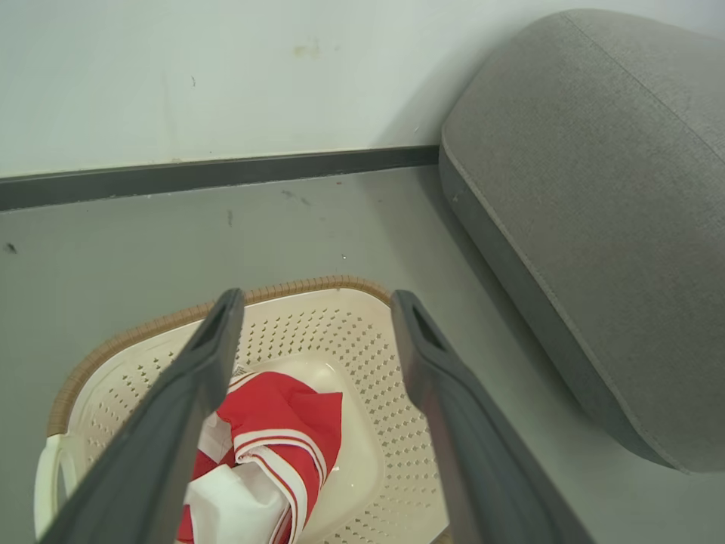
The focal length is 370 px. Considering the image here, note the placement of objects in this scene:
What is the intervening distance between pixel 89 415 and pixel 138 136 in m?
0.330

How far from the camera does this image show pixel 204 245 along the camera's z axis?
477 millimetres

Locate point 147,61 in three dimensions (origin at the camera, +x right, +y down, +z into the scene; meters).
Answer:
(-0.214, -0.213, 0.349)

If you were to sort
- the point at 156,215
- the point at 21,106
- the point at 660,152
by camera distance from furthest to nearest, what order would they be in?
the point at 156,215 → the point at 660,152 → the point at 21,106

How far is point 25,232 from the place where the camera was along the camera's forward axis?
0.393 meters

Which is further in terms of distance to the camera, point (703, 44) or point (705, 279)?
point (703, 44)

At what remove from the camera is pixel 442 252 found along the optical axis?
632 millimetres

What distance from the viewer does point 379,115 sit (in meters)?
0.568

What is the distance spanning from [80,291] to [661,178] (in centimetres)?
63.1

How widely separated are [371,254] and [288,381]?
0.850ft

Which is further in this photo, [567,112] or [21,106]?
[567,112]

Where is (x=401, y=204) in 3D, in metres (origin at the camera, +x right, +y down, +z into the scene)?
(0.066, -0.116, 0.653)

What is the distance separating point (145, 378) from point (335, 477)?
225mm

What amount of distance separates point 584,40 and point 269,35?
13.71 inches

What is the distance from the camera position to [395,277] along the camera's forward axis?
1.873 feet

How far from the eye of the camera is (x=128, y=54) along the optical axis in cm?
33.5

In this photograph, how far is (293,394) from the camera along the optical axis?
37.5 cm

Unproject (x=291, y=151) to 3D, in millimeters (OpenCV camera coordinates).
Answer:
(-106, -180, 550)

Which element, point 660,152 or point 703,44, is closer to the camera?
point 660,152

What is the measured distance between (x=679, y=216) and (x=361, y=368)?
349mm

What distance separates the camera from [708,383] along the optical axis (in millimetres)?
375

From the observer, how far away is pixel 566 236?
463 millimetres

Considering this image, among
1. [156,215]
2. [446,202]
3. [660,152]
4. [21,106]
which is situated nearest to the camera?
[21,106]
